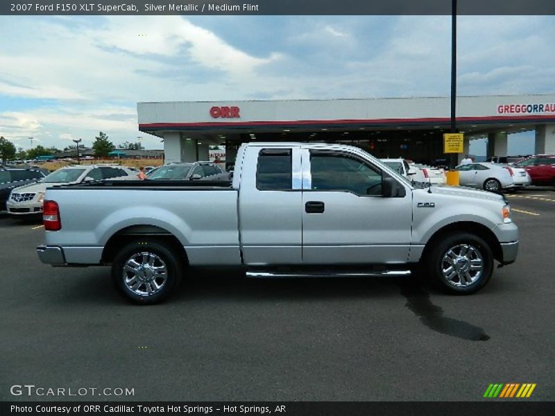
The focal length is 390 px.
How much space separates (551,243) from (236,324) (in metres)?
6.97

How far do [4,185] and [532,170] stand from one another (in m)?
22.3

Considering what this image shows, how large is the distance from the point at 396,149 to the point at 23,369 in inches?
2061

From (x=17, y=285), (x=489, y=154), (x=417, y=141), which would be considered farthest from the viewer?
(x=417, y=141)

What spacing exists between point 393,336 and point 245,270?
2.91 meters

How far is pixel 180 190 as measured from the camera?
4.73 meters

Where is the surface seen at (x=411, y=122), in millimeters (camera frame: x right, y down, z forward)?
(10226, -6527, 29484)

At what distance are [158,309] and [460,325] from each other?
344cm

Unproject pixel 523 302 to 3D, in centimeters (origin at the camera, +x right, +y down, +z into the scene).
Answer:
(300, 116, 473)

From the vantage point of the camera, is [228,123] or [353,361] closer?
[353,361]

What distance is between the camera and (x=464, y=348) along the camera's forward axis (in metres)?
3.62

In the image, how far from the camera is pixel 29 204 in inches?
448

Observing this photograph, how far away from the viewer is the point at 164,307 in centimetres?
477

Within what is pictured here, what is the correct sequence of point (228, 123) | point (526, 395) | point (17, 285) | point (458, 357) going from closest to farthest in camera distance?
point (526, 395) < point (458, 357) < point (17, 285) < point (228, 123)

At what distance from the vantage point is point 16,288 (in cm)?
559

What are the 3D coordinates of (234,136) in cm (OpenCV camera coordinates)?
(-445, -742, 4038)

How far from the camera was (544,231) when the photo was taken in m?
8.92

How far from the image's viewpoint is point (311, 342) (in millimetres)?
3787

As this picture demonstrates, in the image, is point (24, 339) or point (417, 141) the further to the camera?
point (417, 141)

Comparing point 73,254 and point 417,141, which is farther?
point 417,141

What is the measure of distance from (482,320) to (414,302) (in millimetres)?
783

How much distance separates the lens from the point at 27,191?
11.6m

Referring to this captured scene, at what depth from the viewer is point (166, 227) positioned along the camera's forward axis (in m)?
4.66
